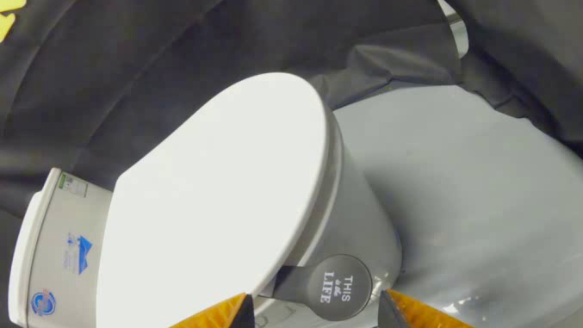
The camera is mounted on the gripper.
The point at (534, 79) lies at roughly 374 mm from the camera.
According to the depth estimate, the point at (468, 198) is 478 mm from the camera.
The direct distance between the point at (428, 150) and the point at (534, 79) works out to 336 mm.
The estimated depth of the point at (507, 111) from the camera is 531 mm.
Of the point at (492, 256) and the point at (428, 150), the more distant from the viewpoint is the point at (428, 150).
